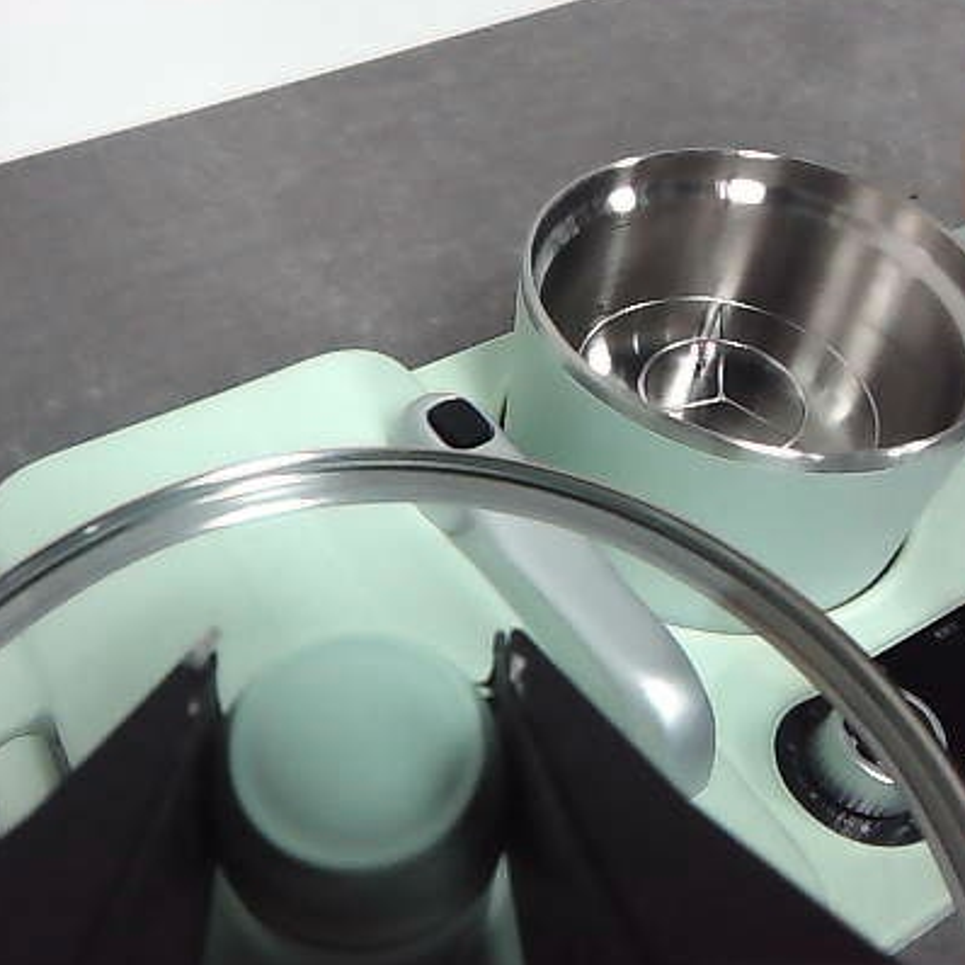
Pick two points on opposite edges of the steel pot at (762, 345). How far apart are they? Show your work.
Real size ≈ 15.2 cm
Opposite edges: (533, 232), (961, 453)
Size in pixels = √((961 - 533)² + (453 - 232)²) = 482 px
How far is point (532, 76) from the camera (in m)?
0.728
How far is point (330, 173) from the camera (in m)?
0.652
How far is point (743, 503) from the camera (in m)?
0.335
